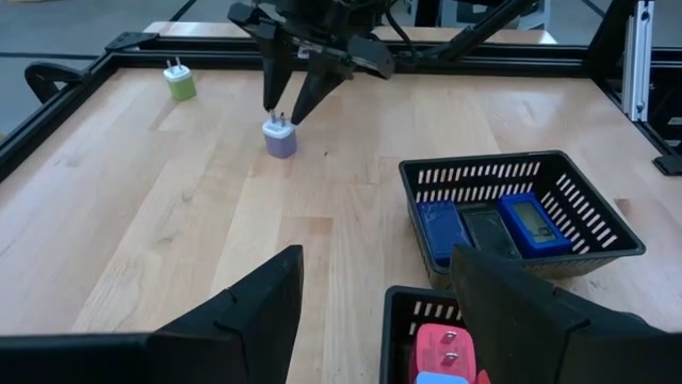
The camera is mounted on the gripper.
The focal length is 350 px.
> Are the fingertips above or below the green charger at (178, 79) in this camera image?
In the camera image, the fingertips are below the green charger at (178, 79).
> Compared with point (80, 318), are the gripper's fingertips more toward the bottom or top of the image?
The gripper's fingertips are nearer the top of the image than point (80, 318).
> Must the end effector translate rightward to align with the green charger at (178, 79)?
no
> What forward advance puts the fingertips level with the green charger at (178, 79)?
Estimated 14.7 inches.
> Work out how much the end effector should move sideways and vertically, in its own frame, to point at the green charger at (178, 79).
Move 8.9 inches to the left and 1.8 inches up.
